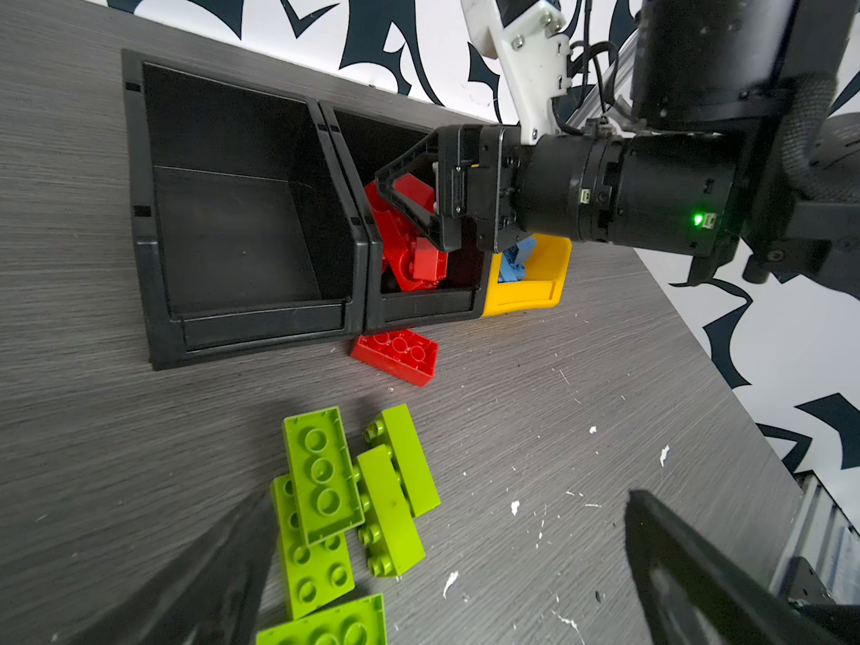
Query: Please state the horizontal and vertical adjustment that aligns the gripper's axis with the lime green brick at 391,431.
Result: 1.3 inches left; 3.3 inches down
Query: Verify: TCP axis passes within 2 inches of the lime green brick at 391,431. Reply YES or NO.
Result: NO
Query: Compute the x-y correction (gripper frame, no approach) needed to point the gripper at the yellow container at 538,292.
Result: 4.1 inches right; 2.8 inches down
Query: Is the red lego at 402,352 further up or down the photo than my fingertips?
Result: up
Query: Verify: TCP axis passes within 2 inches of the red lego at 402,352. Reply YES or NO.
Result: NO
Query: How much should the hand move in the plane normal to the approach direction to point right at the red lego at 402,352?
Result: 1.2 inches left; 2.6 inches down
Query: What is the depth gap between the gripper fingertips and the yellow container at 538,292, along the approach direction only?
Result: 11.5 inches
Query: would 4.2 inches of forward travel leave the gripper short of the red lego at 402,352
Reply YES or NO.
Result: YES
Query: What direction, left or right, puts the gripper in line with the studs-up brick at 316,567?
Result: left
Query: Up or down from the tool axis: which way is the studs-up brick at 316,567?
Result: down
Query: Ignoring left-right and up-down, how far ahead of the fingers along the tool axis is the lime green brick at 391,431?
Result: 4.5 inches
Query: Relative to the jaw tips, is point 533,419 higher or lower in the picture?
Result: higher
